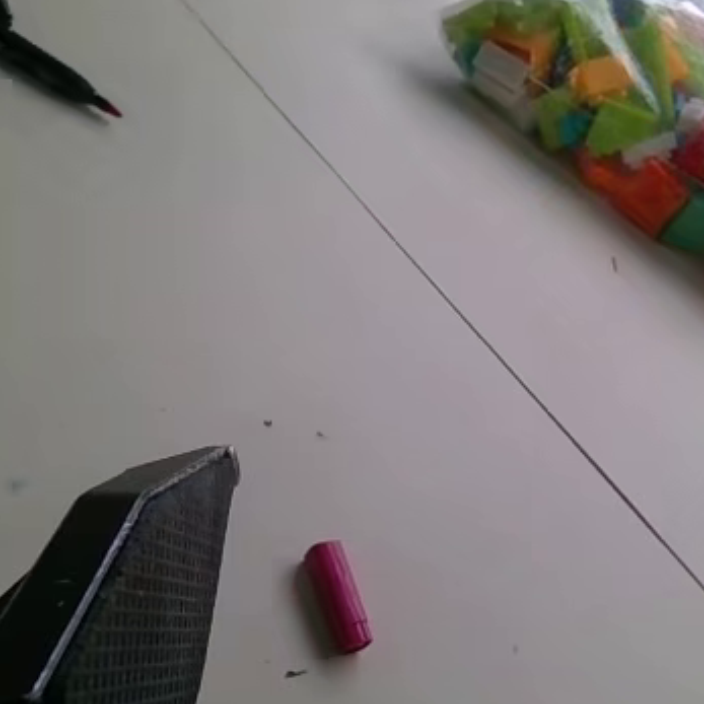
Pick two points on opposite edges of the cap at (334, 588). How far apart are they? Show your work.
Real span ≈ 3.3 cm
Opposite edges: (317, 542), (358, 653)
Apparent span = √((358 - 317)² + (653 - 542)²) = 118 px
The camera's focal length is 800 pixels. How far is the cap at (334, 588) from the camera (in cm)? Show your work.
Distance = focal length · real span / apparent span = 800 · 3.3 / 118 = 22.4 cm
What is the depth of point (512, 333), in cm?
36.8
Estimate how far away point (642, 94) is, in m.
0.465
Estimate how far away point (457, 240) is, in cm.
40.1
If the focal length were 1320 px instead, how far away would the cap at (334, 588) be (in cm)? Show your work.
Distance = focal length · real span / apparent span = 1320 · 3.3 / 118 = 36.9 cm
